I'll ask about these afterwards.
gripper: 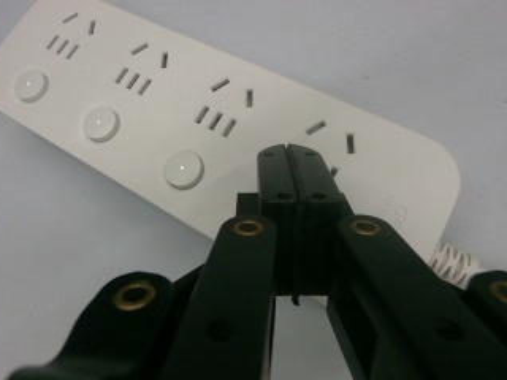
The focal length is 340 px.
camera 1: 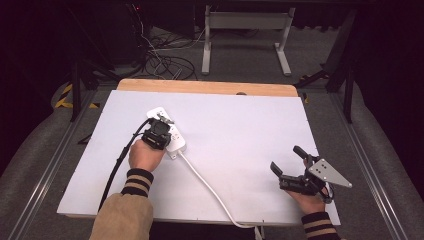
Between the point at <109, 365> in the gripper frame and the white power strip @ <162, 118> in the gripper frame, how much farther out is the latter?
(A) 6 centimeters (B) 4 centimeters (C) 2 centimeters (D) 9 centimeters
(D) 9 centimeters
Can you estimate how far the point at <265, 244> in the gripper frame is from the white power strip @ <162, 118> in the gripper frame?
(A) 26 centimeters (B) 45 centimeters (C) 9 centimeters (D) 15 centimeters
(C) 9 centimeters
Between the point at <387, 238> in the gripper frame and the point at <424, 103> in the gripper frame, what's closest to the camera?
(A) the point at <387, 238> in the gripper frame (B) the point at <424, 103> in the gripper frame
(A) the point at <387, 238> in the gripper frame
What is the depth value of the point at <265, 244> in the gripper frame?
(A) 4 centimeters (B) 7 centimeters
(B) 7 centimeters
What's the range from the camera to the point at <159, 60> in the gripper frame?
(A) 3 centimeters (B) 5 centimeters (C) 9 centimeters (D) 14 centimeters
(D) 14 centimeters
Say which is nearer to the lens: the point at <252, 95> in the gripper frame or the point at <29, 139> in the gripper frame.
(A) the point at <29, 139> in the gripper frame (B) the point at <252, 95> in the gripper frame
(B) the point at <252, 95> in the gripper frame
